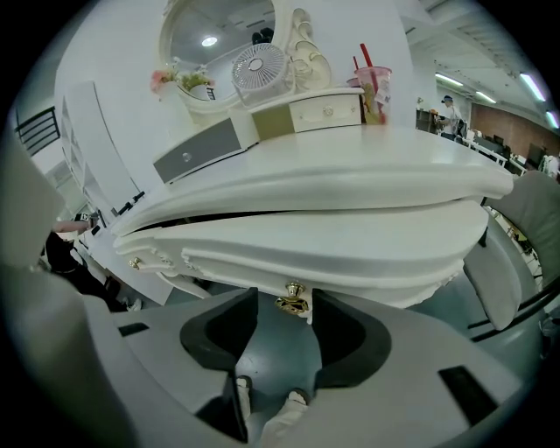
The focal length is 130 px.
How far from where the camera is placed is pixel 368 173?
67 millimetres

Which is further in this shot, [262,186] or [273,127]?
[273,127]

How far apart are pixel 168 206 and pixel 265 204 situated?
0.137m

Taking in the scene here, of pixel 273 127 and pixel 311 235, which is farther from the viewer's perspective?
pixel 273 127

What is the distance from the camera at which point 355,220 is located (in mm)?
86

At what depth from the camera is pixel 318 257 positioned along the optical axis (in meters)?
0.093

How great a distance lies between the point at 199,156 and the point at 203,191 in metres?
0.181

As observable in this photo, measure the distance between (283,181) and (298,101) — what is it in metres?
0.314

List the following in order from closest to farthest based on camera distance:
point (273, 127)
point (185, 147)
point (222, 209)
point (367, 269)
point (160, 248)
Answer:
point (367, 269) → point (222, 209) → point (160, 248) → point (185, 147) → point (273, 127)

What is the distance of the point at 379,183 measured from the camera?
0.064 meters

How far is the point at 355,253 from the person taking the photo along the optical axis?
89mm

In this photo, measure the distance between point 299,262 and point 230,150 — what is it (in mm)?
234

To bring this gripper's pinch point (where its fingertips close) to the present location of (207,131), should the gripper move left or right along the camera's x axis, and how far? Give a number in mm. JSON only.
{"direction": "left", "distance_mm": 128}

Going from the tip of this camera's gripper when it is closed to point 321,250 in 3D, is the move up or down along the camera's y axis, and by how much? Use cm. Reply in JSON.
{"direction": "up", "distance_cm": 3.4}

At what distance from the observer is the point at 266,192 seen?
0.088 m

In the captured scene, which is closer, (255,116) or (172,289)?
(255,116)

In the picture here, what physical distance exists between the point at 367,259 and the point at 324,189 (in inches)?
2.01

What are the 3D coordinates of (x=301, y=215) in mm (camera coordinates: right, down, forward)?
(15, -7, 101)

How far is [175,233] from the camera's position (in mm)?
142

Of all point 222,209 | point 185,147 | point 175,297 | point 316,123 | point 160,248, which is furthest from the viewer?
point 175,297

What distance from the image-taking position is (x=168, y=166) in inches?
9.41

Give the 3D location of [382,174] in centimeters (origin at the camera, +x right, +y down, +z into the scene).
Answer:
(6.0, -3.0, 6.4)

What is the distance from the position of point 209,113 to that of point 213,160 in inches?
12.87

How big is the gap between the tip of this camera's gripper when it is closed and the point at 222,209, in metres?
0.082

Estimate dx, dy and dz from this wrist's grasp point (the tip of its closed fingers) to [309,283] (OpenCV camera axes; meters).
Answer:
(0.030, -0.004, -0.004)

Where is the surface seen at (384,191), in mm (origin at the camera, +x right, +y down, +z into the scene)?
(61, -20, 65)

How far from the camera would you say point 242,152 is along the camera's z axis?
225 millimetres
